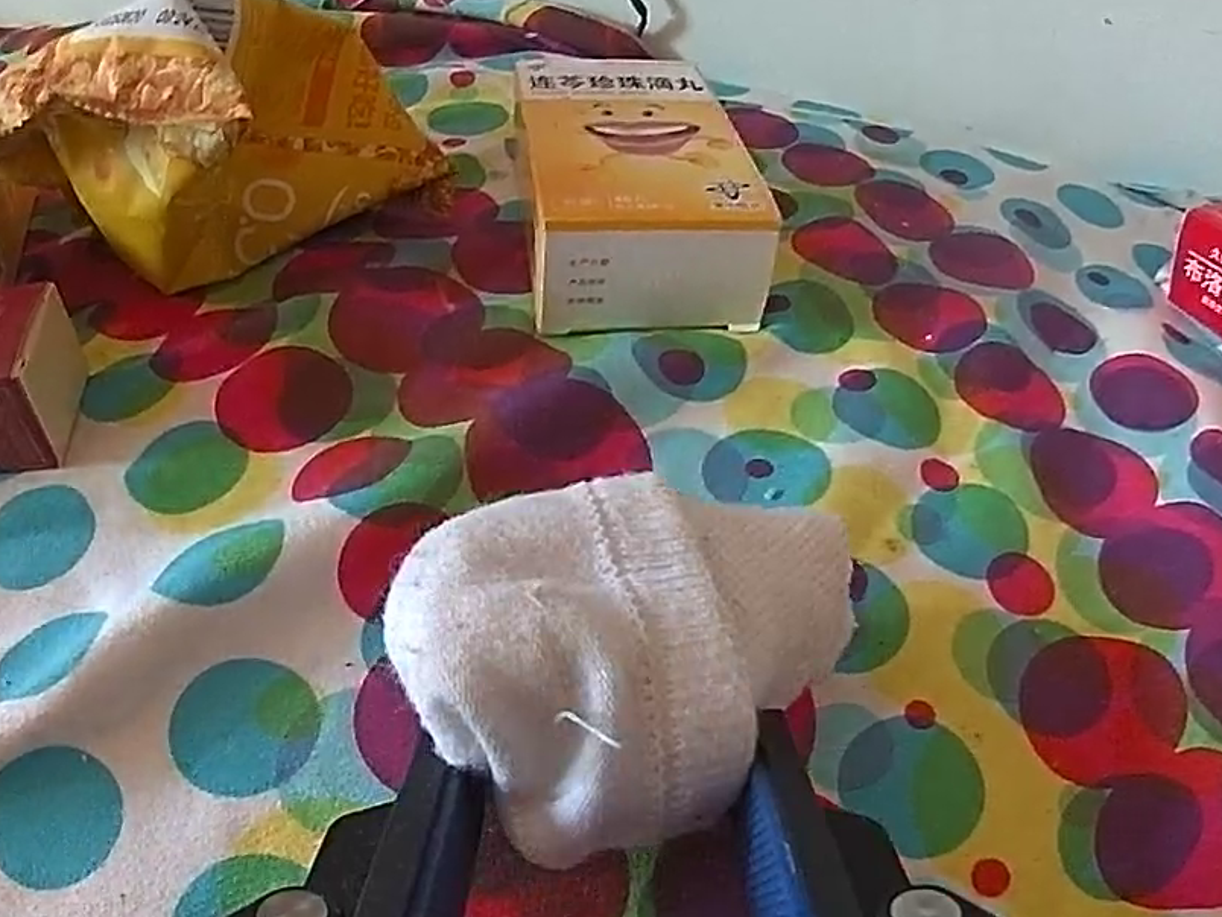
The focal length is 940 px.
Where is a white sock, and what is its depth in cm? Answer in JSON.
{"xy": [593, 644], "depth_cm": 10.6}
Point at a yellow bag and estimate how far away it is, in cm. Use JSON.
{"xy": [213, 128], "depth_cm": 15.0}
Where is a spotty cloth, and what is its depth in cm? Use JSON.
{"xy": [1158, 685], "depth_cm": 14.6}
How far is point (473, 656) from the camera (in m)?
0.103
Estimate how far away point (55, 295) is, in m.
0.167
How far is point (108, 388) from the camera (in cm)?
18.7
